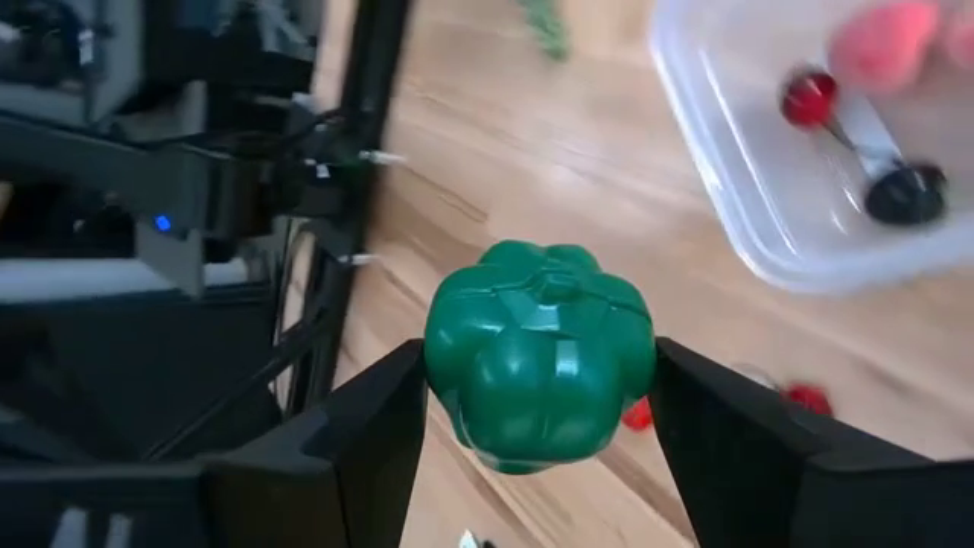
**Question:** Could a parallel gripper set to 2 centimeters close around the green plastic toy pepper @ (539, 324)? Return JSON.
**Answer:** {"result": false}

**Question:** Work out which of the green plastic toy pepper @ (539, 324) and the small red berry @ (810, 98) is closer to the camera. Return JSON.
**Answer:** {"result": "green plastic toy pepper"}

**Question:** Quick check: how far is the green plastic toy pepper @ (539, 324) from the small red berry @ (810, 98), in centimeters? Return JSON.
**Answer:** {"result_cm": 18.4}

